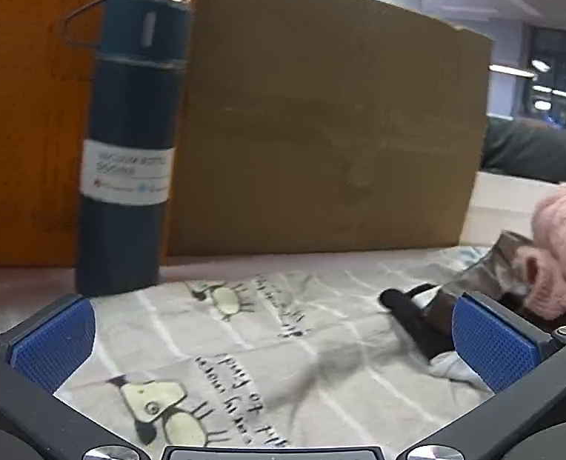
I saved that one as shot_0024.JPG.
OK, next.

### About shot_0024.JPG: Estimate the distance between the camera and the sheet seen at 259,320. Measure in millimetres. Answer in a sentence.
Seen from the camera, the sheet seen at 259,320 lies at a depth of 392 mm.

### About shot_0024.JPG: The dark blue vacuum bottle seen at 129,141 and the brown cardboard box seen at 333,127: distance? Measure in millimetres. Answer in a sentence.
The direct distance between the dark blue vacuum bottle seen at 129,141 and the brown cardboard box seen at 333,127 works out to 253 mm.

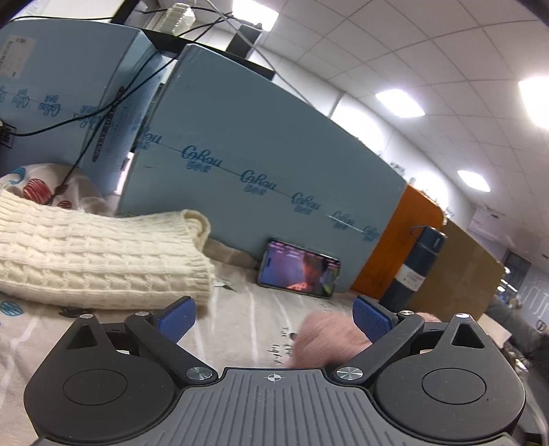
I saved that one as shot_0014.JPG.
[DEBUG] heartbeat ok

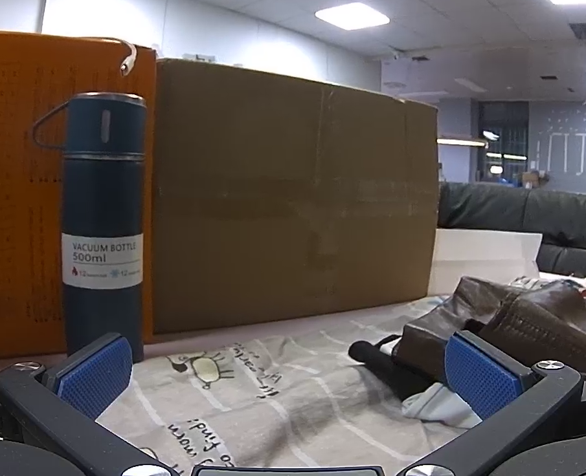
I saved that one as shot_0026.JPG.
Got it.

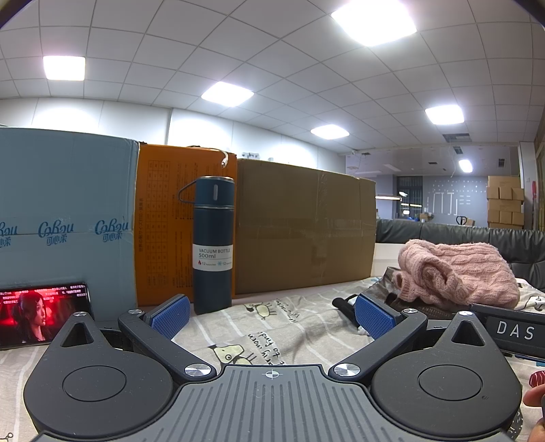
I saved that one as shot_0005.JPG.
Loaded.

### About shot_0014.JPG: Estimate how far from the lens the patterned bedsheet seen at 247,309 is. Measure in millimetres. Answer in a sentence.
From where the picture was taken, the patterned bedsheet seen at 247,309 is about 283 mm away.

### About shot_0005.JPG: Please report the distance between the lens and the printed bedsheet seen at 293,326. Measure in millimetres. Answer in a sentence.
Measured from the camera, the printed bedsheet seen at 293,326 is 294 mm away.

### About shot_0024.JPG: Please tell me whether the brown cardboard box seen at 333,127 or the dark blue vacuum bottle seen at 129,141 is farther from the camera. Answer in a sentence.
Seen from the camera, of the brown cardboard box seen at 333,127 and the dark blue vacuum bottle seen at 129,141 the further one is the brown cardboard box.

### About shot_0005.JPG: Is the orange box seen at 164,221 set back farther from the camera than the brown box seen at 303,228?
No.

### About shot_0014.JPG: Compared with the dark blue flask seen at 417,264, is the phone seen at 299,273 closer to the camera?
Yes.

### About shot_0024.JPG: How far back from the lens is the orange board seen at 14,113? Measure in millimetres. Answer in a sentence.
The orange board seen at 14,113 has a depth from the camera of 372 mm.

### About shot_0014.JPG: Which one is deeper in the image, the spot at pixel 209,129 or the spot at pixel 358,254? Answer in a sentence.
Out of the spot at pixel 358,254 and the spot at pixel 209,129, the one further from the camera is the spot at pixel 358,254.

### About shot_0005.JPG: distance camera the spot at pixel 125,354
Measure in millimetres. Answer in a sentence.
The camera is separated from the spot at pixel 125,354 by 65 mm.

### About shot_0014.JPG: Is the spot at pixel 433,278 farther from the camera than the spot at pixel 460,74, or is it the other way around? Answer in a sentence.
As for the spot at pixel 433,278 and the spot at pixel 460,74, the farther away is the spot at pixel 460,74.

